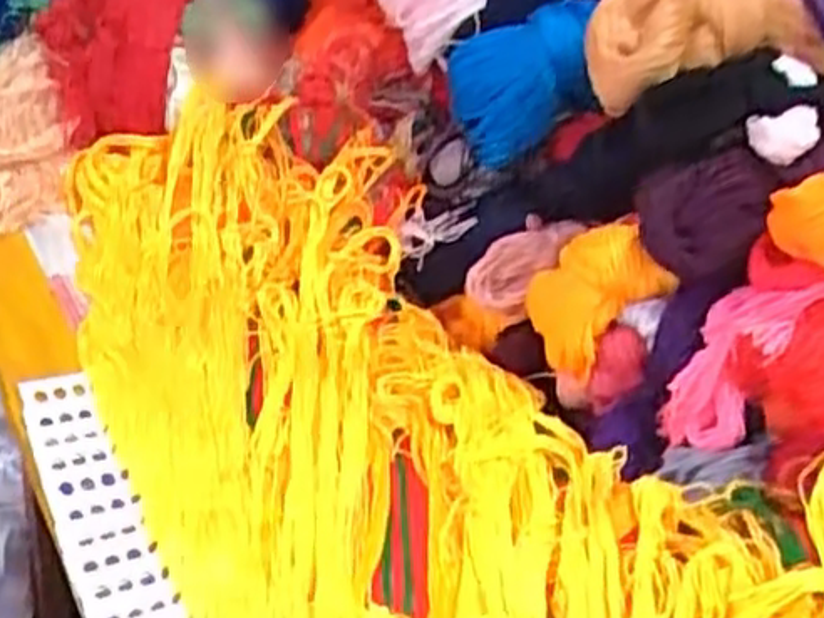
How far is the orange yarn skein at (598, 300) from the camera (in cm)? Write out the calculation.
Opposite edges: (653, 258), (548, 365)
Actual size ≈ 9.9 cm
Size in the image = √((653 − 548)² + (365 − 258)²) = 150 px
Focal length ≈ 1020 px
Depth = focal length × actual size / size in the image = 1020 × 9.9 / 150 = 67.3 cm
